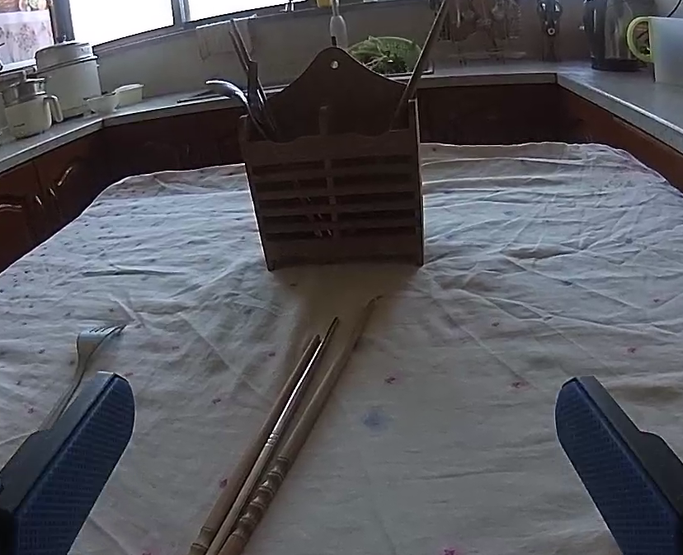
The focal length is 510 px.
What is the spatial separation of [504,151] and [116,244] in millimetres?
505

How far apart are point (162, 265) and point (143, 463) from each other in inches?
10.61

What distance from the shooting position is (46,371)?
1.092 ft

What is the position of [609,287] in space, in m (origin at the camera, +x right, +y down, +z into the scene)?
(0.202, 0.011, 0.348)

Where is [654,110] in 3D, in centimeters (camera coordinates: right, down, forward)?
(50.3, -25.5, 66.9)

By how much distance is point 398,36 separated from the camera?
5.628ft

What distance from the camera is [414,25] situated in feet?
5.527

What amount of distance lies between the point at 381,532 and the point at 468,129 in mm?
1273

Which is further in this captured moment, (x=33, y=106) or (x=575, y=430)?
(x=33, y=106)

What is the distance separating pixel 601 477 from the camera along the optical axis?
0.281 ft

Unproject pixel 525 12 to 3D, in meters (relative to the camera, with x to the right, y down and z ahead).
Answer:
(0.628, -0.880, 1.466)

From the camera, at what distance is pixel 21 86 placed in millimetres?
1367

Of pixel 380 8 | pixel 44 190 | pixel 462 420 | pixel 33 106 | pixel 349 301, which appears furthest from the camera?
pixel 380 8

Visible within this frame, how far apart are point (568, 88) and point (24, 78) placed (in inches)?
66.05

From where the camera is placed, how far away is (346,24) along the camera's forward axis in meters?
1.726

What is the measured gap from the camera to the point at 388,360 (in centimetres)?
31.7

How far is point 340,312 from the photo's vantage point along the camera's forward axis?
37.4 centimetres

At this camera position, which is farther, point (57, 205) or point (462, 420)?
point (57, 205)

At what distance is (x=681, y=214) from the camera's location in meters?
0.431

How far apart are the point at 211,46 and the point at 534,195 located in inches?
67.16

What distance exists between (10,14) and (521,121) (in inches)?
85.11

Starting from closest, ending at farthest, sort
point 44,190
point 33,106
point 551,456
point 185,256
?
point 551,456 → point 185,256 → point 44,190 → point 33,106

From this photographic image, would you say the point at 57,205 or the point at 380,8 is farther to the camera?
the point at 380,8
